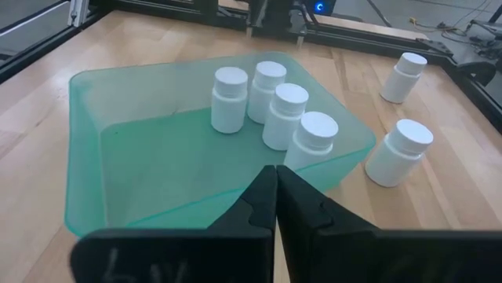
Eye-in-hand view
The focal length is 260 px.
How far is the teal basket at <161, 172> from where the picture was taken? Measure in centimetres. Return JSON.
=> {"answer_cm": 26.2}
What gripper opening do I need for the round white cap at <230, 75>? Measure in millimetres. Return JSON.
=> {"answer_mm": 34}
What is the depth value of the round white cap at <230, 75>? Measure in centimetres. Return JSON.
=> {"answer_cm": 27.7}
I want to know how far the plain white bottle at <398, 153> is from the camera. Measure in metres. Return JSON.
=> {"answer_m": 0.257}
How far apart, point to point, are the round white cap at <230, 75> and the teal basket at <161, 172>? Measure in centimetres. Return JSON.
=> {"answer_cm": 12.5}
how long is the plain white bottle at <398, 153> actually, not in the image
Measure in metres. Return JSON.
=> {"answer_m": 0.076}
